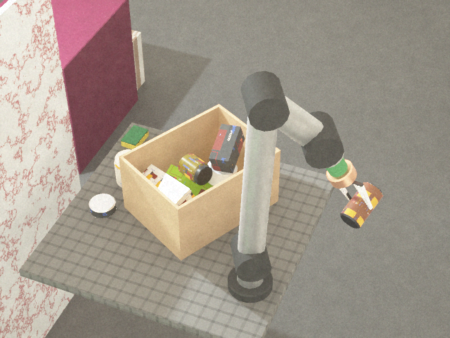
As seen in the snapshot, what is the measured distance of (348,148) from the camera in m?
4.506

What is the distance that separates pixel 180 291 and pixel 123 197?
0.404 metres

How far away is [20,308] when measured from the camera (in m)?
3.397

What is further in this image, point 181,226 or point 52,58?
point 52,58

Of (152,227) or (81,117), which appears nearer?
(152,227)

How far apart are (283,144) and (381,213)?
0.647 m

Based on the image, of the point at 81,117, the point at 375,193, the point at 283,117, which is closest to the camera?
the point at 283,117

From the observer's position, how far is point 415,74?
16.235 feet

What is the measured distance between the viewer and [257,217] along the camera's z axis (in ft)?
7.965

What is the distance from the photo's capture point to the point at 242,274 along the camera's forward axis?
100.45 inches

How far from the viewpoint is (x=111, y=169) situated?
3.056 metres

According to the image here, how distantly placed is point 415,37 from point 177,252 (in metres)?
2.943

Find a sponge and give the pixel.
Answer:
[134,137]

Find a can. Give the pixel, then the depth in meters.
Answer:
(103, 205), 2.878 meters

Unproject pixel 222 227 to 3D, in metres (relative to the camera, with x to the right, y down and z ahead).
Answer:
(-0.008, 0.181, 2.804)

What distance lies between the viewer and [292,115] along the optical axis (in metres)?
2.215

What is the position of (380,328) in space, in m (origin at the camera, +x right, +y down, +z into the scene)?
(0.634, 0.651, 3.686)

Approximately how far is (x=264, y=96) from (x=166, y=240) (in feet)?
2.582

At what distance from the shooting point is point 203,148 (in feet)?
9.898
